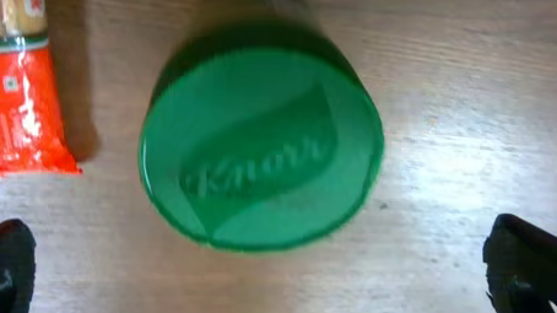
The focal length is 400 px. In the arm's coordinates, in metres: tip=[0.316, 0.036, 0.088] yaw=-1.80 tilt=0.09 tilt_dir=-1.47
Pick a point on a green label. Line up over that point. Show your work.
Green label: at (263, 156)
Going straight down, the gripper lands at: (275, 195)
Offset right in the image: about -0.003 m
Offset up in the image: about 0.014 m
Image right, in the arm's axes = (cos(yaw), sin(yaw)) = (cos(-1.80), sin(-1.80)) = (-0.227, -0.974)
Image up, in the arm's axes = (-sin(yaw), cos(yaw)) = (0.974, -0.227)
Move = offset right * image right + offset up * image up = -0.003 * (-0.227, -0.974) + 0.014 * (0.974, -0.227) = (0.014, 0.000) m
New position = tip + move = (0.316, 0.036) + (0.014, 0.000) = (0.330, 0.036) m
Length of the move = sqrt(0.014^2 + 0.000^2) = 0.014 m
Lined up already (within 0.02 m)? 0.014 < 0.02, so yes
